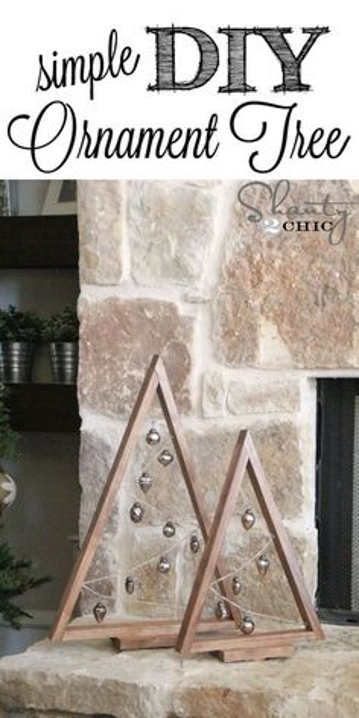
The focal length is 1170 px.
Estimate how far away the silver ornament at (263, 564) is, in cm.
187.3
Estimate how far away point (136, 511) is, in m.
1.912
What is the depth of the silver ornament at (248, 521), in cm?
184.5
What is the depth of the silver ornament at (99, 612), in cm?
192.0
